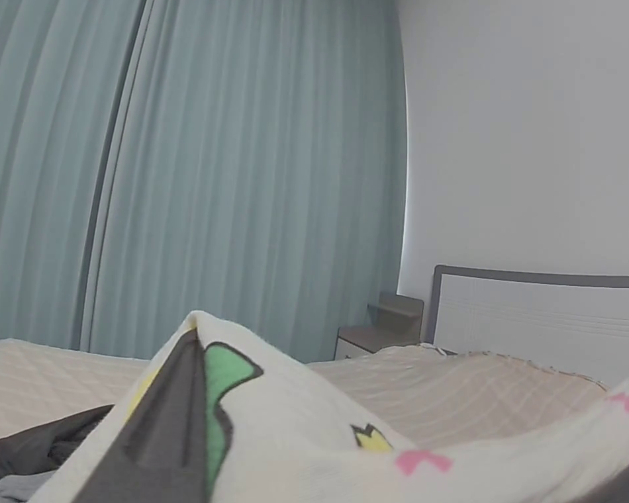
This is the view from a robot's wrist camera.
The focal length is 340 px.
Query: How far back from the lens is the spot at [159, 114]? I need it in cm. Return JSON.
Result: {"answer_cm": 137}
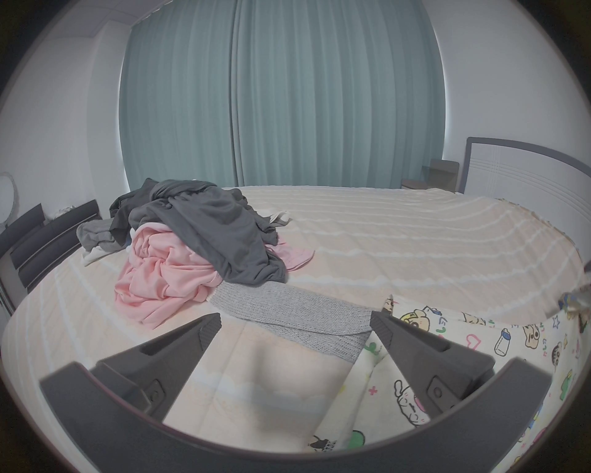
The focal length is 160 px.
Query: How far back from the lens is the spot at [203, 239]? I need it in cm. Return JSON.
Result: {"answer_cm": 19}
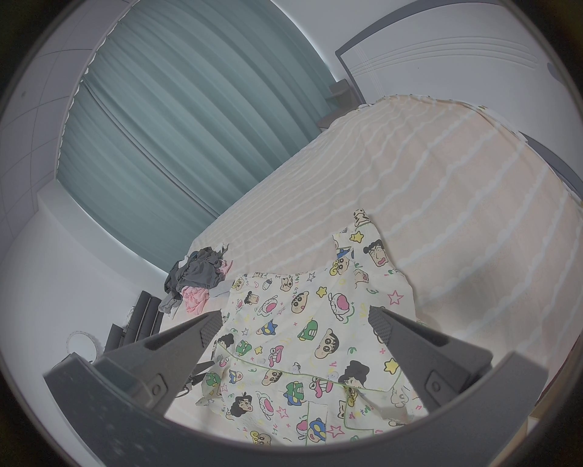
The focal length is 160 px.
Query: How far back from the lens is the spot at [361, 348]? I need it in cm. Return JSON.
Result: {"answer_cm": 18}
